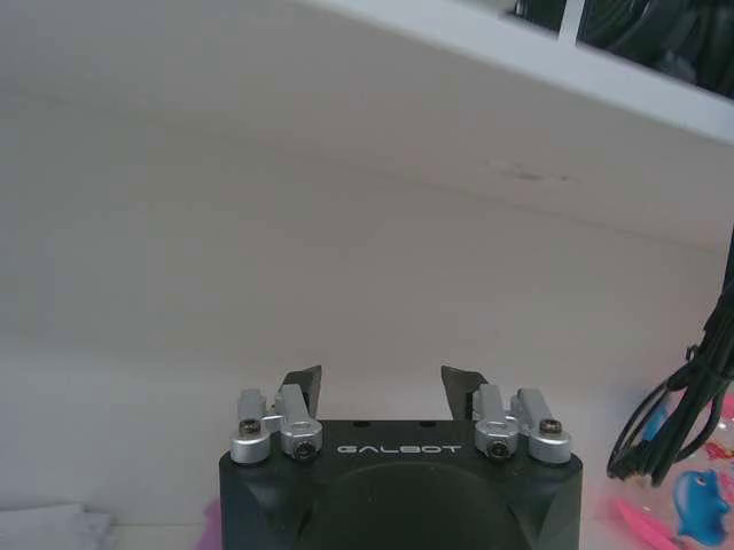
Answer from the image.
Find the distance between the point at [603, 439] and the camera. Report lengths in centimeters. 53.3 centimetres
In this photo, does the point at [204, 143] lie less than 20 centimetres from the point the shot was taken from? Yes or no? no
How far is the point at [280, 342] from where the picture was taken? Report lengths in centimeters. 43.6 centimetres
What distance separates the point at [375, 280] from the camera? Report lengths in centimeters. 45.4 centimetres
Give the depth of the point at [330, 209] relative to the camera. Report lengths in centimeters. 43.3 centimetres
